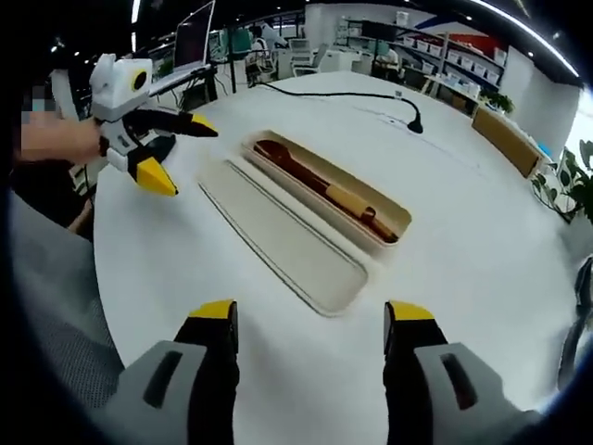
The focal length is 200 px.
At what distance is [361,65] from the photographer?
3218 mm

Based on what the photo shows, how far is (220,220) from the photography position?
195mm

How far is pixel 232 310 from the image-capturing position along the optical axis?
8.9 cm

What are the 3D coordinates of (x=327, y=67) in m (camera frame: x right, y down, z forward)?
(0.357, -2.647, 2.773)

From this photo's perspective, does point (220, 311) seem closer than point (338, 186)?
Yes

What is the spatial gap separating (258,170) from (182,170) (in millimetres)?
130

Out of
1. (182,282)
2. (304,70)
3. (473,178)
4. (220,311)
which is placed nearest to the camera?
(220,311)

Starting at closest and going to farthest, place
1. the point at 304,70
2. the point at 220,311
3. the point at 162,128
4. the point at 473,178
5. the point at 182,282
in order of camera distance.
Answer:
the point at 220,311 → the point at 182,282 → the point at 162,128 → the point at 473,178 → the point at 304,70

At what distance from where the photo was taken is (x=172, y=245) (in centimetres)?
17.1

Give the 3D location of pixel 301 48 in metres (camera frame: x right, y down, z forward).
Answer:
(-0.118, -3.223, 2.781)

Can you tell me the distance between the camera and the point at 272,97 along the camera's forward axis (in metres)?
0.459

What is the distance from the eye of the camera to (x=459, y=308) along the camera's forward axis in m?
0.131

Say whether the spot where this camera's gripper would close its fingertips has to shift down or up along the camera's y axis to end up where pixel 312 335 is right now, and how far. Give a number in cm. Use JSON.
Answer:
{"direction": "down", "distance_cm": 3.6}

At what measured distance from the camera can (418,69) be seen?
3727mm

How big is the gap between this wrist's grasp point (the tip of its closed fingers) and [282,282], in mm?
43

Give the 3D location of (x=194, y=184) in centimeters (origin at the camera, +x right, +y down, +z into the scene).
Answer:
(-15.4, -4.0, 23.1)

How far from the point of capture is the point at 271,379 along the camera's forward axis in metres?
0.102

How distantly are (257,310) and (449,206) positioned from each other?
0.262m

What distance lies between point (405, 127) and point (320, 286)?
0.389 meters

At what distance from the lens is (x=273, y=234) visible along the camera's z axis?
7.29 inches

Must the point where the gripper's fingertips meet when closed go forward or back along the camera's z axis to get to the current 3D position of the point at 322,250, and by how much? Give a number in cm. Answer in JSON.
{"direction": "forward", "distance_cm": 4.7}

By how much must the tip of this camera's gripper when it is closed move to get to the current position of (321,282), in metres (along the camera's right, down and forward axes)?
(0.000, 0.001, 0.028)

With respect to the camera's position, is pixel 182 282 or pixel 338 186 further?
pixel 338 186

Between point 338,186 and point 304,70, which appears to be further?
point 304,70

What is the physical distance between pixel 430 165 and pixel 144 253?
16.82 inches

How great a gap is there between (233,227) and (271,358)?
0.129 m

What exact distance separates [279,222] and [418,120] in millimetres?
370
